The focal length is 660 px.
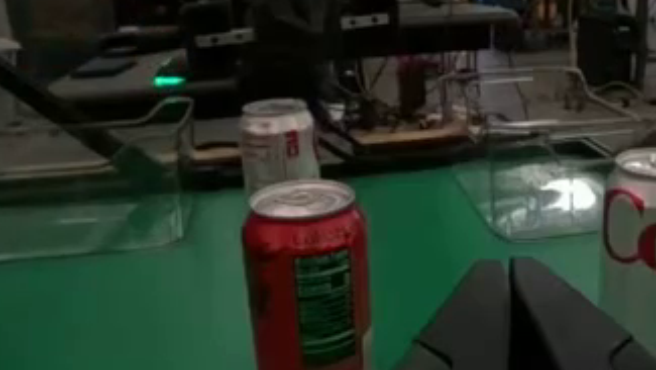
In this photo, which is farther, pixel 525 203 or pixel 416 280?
pixel 525 203

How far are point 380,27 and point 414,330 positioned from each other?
296 mm

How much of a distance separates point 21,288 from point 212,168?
264mm

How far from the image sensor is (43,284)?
1.866 ft

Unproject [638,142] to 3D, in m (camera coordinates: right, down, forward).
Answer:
(0.332, -0.045, 0.661)

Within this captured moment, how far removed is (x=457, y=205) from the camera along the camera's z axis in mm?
642

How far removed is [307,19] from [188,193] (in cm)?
26.1

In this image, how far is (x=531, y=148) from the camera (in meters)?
0.643

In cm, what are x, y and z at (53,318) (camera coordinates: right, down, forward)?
(-19.6, 9.7, 51.1)

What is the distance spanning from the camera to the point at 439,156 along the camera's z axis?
0.784 m

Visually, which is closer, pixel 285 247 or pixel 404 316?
pixel 285 247

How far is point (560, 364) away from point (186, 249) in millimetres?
560

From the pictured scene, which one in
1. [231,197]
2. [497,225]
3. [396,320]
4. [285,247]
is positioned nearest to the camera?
[285,247]

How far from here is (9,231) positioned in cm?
67.7

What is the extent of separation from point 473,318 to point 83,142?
0.722 metres

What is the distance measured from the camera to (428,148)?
0.801m

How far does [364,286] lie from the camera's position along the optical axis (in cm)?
35.3

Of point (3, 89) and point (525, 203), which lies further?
point (3, 89)

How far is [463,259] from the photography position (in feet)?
1.735

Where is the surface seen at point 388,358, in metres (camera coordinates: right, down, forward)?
(0.039, 0.108, 0.411)

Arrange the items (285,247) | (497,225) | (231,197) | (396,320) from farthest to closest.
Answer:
(231,197) > (497,225) > (396,320) > (285,247)

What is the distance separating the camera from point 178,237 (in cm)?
63.1

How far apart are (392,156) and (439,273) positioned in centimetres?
29.4
